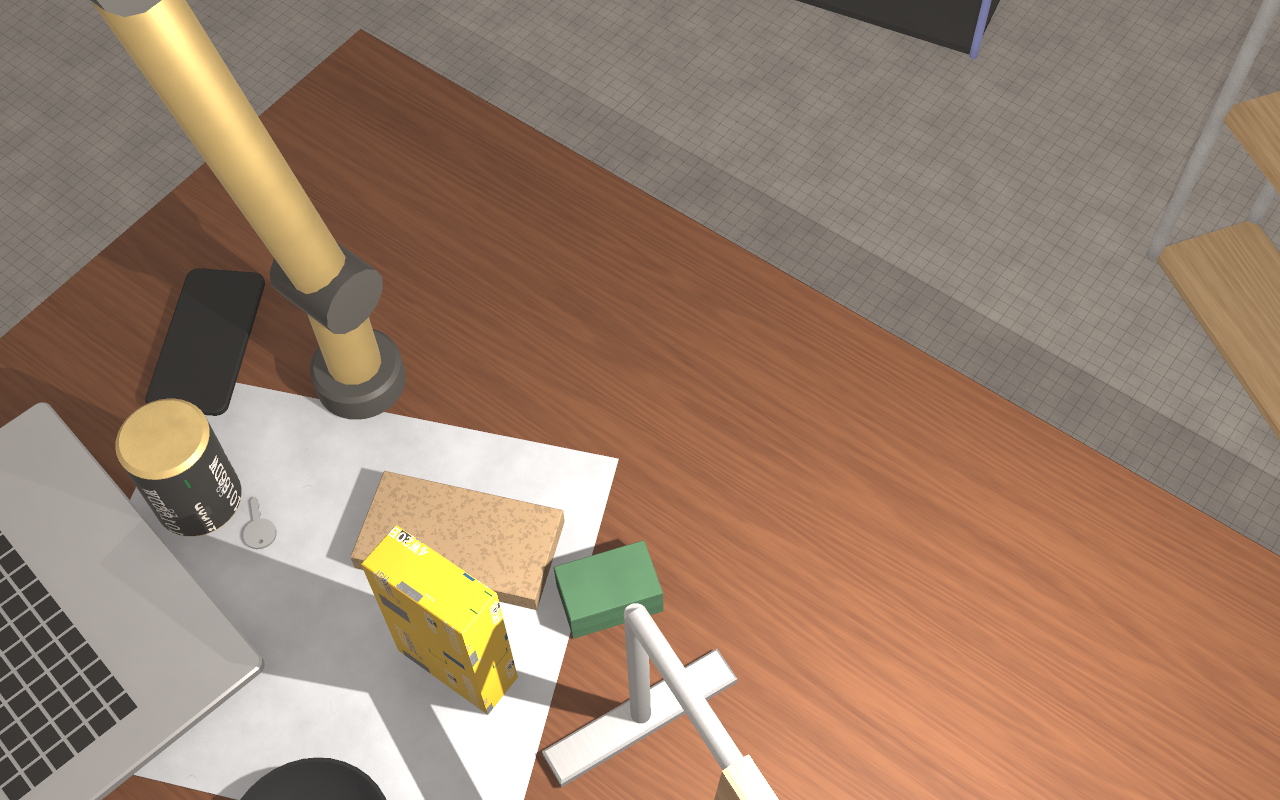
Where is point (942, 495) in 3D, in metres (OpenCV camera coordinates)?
(0.257, 0.081, 1.229)

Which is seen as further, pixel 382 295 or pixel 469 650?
pixel 382 295

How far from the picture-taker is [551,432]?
1268 millimetres

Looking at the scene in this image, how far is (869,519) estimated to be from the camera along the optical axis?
1218 millimetres

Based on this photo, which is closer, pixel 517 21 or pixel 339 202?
pixel 339 202

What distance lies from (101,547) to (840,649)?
616 millimetres

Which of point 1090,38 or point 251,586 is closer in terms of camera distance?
point 251,586

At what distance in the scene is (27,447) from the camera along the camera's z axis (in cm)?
125.5

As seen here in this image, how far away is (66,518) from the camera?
3.996ft

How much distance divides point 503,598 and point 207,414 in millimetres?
327

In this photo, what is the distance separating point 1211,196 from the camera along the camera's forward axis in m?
2.31

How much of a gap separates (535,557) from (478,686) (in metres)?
0.14

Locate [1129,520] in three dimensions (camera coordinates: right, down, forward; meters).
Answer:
(0.411, 0.101, 1.214)

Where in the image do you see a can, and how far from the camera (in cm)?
[179,467], 113.0 cm

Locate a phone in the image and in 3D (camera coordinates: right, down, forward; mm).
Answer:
(207,339), at (-394, -55, 1315)

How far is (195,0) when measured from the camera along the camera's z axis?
8.483ft

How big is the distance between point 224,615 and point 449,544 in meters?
0.19

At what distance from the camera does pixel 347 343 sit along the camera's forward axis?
1202 millimetres

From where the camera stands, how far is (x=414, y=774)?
111.1 cm
